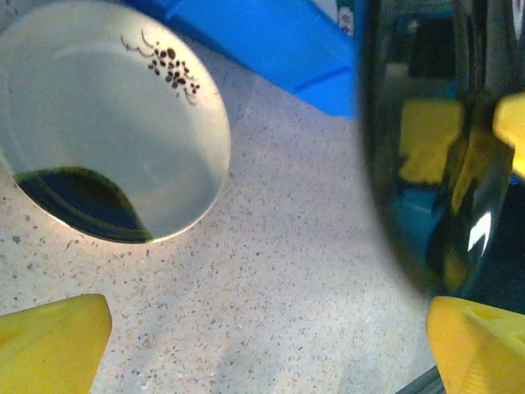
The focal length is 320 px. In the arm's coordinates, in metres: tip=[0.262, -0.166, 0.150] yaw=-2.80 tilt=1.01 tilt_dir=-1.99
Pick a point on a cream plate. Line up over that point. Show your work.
Cream plate: at (107, 123)
Where the gripper would land: (92, 282)
Gap right in the picture ≈ -0.002 m
Gap up in the picture ≈ 0.099 m
Picture right, in the arm's axes = (cos(yaw), sin(yaw)) = (cos(-2.80), sin(-2.80)) = (-0.942, -0.335)
Picture up, in the arm's axes = (-sin(yaw), cos(yaw)) = (0.335, -0.942)
Move = gap right · picture right + gap up · picture up = -0.002 · (-0.942, -0.335) + 0.099 · (0.335, -0.942) = (0.035, -0.093) m
New position = tip + move = (0.262, -0.166) + (0.035, -0.093) = (0.297, -0.259) m
Length of the move = √(0.035² + (-0.093)²) = 0.099 m
Already lined up (within 0.02 m)? 0.099 ≥ 0.02, so no
